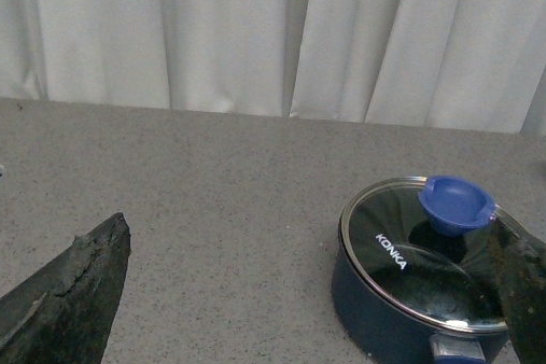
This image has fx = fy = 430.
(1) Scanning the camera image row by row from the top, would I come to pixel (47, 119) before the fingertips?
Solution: yes
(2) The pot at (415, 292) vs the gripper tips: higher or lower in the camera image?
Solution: lower
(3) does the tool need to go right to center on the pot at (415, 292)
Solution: yes
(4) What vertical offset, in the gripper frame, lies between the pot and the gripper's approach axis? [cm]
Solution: down by 18.6 centimetres
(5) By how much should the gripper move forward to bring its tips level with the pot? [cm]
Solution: 14.7 centimetres
